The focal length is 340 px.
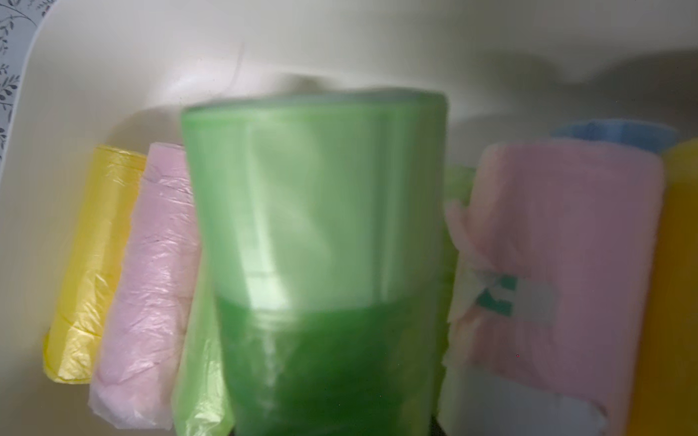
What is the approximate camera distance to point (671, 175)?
0.099 meters

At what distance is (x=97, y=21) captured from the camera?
172mm

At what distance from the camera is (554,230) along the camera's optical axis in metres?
0.088

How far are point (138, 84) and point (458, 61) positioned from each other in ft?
0.615

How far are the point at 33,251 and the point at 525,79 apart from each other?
261 millimetres

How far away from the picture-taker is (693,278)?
0.088m

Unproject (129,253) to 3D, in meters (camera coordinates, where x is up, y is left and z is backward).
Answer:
(-0.017, 0.116, -0.174)

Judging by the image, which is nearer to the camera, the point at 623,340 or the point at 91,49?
the point at 623,340

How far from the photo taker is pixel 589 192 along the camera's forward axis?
8.6 centimetres

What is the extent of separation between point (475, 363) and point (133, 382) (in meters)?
0.165

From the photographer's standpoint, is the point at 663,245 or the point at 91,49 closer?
the point at 663,245

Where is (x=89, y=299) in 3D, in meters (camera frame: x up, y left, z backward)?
(-0.043, 0.146, -0.185)

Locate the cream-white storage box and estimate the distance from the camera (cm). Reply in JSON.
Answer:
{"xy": [241, 24], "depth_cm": 16.6}

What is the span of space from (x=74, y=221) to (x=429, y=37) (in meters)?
0.212

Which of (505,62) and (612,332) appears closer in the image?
(612,332)

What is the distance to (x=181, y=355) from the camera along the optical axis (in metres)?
0.165

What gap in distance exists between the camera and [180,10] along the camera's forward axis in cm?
16.7

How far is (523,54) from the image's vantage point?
13.2cm
